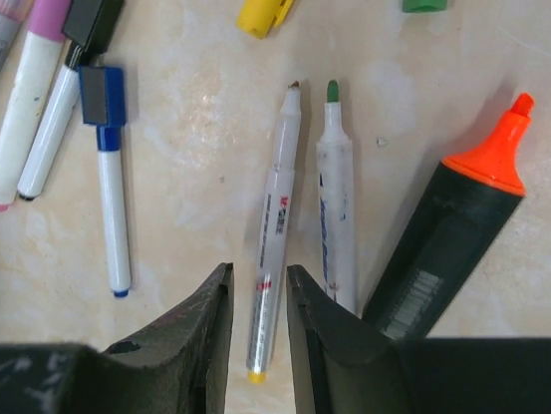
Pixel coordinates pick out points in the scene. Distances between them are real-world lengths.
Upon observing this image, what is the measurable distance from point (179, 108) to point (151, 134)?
17 millimetres

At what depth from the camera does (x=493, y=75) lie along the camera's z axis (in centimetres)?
12.4

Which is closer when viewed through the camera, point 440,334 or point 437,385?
point 437,385

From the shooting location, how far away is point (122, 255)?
0.589 ft

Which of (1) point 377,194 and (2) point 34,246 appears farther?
(2) point 34,246

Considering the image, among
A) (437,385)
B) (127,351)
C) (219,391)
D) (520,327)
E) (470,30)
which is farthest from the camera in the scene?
(520,327)

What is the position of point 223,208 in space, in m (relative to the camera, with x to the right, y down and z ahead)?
(-0.022, 0.001, 0.164)

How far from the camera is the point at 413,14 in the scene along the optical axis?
0.411 feet

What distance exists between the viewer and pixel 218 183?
16.1 cm

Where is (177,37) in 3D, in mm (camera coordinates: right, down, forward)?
(-37, -64, 148)

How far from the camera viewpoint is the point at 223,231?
0.548 ft

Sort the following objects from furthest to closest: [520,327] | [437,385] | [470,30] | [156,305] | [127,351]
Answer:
[156,305] → [520,327] → [470,30] → [127,351] → [437,385]

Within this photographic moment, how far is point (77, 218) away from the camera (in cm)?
18.7

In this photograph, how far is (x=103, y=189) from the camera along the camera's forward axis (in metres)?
0.17

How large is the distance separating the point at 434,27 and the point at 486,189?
0.05 meters

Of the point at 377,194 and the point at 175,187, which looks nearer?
the point at 377,194

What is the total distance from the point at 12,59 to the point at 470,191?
191 millimetres

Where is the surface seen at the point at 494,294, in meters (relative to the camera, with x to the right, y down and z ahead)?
(0.081, 0.033, 0.144)

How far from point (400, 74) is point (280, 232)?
0.232 ft

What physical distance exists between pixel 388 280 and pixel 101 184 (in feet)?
0.41

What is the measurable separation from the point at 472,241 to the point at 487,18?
0.226ft

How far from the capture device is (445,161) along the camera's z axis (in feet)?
0.41

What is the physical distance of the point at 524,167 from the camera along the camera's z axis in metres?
0.13
